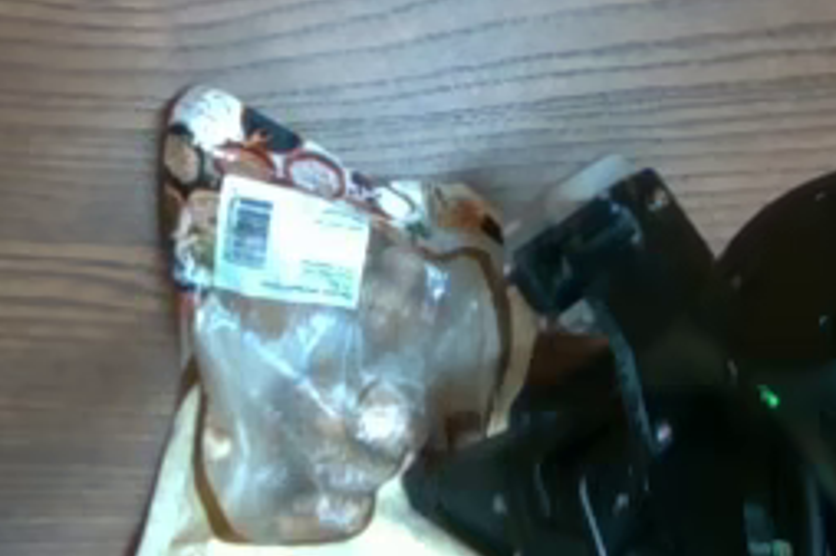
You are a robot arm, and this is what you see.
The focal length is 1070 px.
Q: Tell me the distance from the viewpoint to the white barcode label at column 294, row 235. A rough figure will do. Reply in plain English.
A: Seen from the camera, the white barcode label at column 294, row 235 lies at a depth of 0.36m.
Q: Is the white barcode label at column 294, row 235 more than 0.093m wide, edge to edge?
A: No
